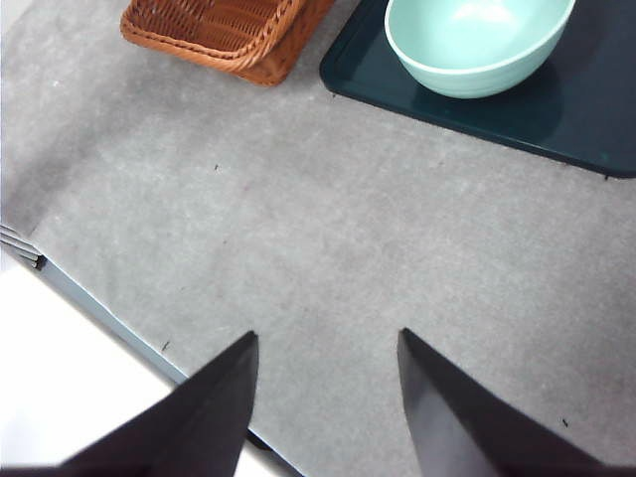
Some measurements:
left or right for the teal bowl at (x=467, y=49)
It's right for the teal bowl at (x=467, y=49).
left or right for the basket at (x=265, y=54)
It's left for the basket at (x=265, y=54).
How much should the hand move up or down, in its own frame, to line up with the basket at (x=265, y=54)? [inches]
It's 3.1 in up in the gripper's frame.
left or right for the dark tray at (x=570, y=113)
It's right for the dark tray at (x=570, y=113).
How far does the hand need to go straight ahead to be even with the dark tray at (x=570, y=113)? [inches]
8.2 in more.
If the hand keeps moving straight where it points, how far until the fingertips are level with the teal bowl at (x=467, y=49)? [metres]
The teal bowl at (x=467, y=49): 0.276 m.
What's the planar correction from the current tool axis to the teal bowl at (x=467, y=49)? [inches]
Shift 4.3 in right and 3.2 in up.
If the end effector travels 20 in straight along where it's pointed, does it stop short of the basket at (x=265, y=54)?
No.
